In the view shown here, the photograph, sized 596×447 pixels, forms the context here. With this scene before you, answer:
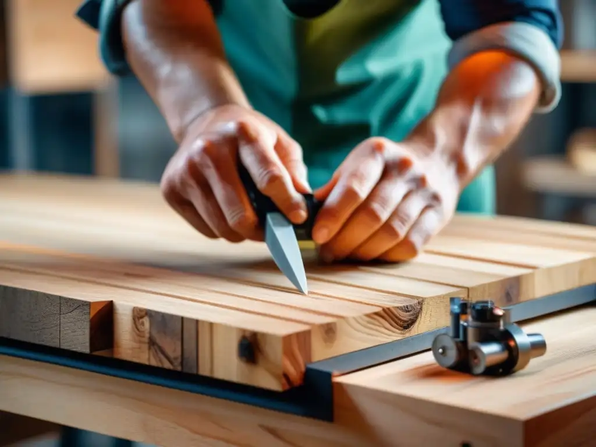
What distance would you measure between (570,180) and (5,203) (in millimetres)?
1826

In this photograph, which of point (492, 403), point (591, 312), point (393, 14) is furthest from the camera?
point (393, 14)

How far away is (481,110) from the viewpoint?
112 cm

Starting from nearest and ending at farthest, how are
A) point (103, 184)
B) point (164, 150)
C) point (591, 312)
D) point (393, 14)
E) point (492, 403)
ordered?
1. point (492, 403)
2. point (591, 312)
3. point (393, 14)
4. point (103, 184)
5. point (164, 150)

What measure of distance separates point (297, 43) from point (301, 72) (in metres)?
0.05

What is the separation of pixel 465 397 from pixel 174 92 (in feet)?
2.03

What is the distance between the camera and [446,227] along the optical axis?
120cm

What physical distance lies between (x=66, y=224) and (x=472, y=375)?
690mm

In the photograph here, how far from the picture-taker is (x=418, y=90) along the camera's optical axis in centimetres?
146

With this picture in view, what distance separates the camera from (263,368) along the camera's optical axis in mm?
688

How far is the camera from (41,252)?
103 cm

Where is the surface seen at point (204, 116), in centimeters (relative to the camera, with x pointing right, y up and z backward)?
(-11, 12, -105)

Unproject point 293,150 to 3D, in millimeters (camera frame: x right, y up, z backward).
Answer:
(-5, 78, -982)

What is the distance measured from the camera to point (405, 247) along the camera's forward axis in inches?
37.7

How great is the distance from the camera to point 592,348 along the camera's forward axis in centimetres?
79

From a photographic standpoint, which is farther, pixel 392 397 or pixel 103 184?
pixel 103 184

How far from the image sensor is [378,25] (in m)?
1.38

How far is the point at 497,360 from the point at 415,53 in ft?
2.81

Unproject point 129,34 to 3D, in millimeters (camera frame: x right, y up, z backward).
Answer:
(-232, 260, -1265)

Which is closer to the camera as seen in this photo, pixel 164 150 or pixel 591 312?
pixel 591 312

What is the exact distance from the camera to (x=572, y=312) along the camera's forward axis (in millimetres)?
946

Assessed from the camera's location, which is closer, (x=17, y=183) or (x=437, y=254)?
(x=437, y=254)

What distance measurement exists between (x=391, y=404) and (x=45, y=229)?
2.20 feet
